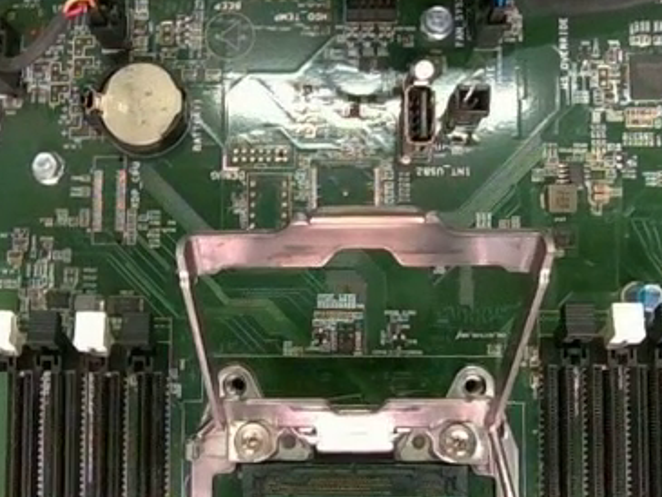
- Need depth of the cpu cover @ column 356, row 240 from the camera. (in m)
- 0.115 m
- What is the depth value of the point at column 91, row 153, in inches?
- 6.9 in
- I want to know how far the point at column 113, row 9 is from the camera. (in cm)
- 16.8 cm
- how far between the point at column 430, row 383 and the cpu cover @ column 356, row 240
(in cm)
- 6.5 cm
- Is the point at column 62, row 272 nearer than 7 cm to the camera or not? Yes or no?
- no
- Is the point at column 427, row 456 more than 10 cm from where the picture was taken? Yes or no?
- yes
